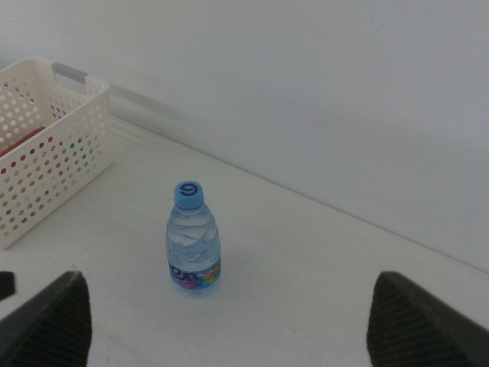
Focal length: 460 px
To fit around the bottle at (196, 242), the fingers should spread 0.059 m.
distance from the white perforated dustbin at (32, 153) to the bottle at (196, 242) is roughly 0.262 m
